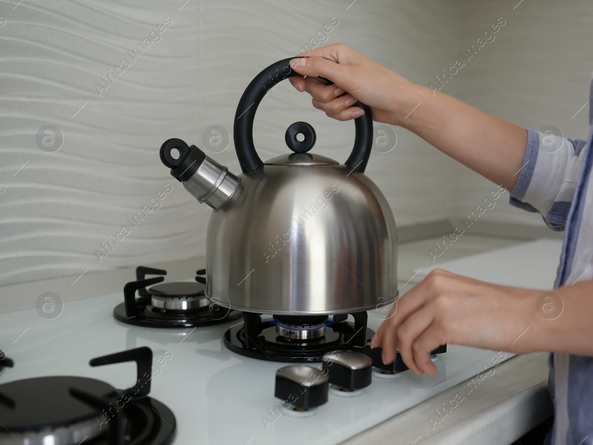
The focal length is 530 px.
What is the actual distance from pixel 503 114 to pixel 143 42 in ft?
3.70

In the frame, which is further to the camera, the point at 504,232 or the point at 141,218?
the point at 504,232

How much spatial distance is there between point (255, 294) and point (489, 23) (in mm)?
1381

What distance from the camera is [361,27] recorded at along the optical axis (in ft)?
4.45

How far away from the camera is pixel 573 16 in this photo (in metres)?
1.44

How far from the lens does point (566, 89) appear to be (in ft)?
4.85

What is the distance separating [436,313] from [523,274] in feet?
2.09

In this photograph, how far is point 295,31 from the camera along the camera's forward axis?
3.91ft

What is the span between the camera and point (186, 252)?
1059mm

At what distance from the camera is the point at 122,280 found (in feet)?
3.16

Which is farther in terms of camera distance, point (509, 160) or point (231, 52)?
point (231, 52)

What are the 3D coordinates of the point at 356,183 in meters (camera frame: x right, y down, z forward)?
(0.07, -0.05, 0.64)

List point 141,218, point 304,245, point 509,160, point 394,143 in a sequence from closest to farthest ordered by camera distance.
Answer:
point 304,245 < point 509,160 < point 141,218 < point 394,143

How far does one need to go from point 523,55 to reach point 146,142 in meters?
1.15

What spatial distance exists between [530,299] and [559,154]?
29 centimetres

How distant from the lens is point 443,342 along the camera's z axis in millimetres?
489

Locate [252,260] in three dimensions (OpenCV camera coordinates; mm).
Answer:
(-49, 42, 596)

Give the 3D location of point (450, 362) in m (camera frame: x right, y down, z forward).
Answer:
(0.18, 0.16, 0.62)

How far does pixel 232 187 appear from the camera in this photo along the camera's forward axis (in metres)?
0.64

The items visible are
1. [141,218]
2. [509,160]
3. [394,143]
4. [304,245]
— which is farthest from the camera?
[394,143]

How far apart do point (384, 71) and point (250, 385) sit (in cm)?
43

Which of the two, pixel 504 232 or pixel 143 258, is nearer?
pixel 143 258

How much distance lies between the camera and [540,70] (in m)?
1.52
